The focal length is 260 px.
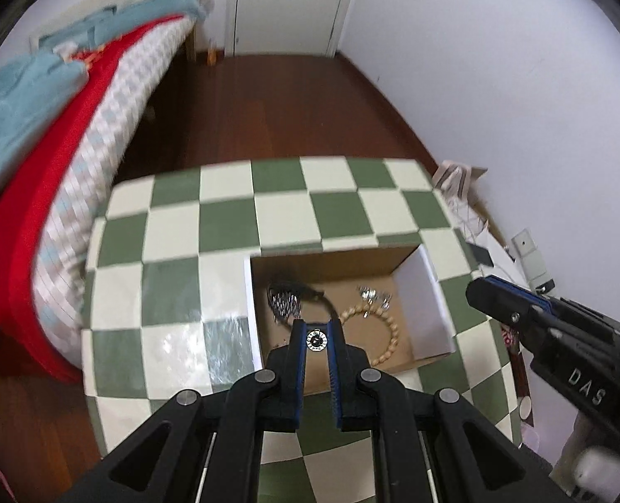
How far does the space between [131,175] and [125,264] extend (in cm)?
84.7

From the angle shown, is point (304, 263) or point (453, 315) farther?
point (453, 315)

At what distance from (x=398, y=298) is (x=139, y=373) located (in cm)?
30.8

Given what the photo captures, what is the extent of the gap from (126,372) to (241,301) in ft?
0.515

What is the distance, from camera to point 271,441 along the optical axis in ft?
0.640

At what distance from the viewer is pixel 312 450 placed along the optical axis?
0.642ft

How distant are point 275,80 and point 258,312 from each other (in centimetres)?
159.2

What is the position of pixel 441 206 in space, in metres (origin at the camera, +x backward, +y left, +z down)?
(-0.385, -0.221, -0.077)

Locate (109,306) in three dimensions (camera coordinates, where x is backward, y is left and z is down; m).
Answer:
(-0.223, 0.234, 0.062)

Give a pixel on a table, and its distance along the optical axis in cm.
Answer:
(229, 223), 30.1 cm

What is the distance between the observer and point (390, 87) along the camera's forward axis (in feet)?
4.041

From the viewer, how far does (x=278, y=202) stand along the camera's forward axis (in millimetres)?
328

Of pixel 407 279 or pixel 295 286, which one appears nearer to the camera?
pixel 295 286

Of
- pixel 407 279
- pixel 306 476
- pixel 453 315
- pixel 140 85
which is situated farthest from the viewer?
pixel 140 85

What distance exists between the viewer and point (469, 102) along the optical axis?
754 millimetres

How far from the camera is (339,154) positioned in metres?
1.064

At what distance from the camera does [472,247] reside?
67.1cm

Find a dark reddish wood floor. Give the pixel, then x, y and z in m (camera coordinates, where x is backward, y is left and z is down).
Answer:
(271, 102), at (-1.198, 0.213, -0.807)

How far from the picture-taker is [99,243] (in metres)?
0.253
